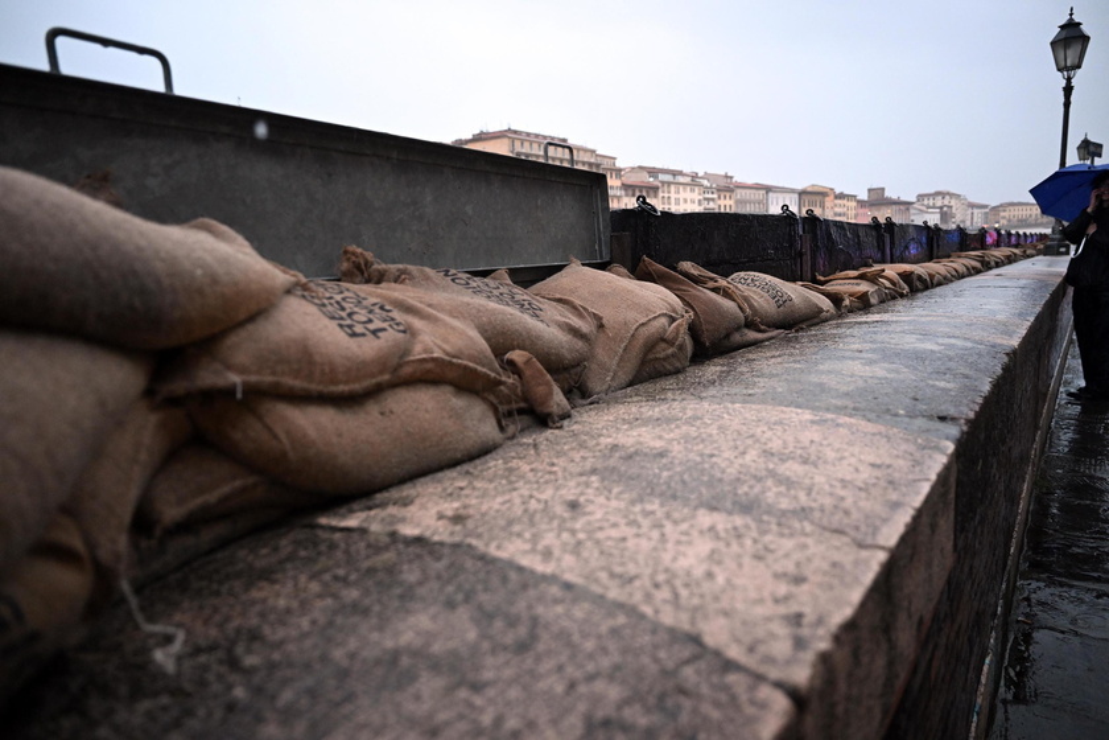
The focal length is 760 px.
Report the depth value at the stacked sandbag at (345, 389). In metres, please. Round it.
0.94
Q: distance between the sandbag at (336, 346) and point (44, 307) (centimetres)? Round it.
30
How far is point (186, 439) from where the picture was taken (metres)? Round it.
0.86
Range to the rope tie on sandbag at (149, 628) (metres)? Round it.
0.75
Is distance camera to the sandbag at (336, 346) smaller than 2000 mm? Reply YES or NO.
YES
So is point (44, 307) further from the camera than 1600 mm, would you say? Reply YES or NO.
NO
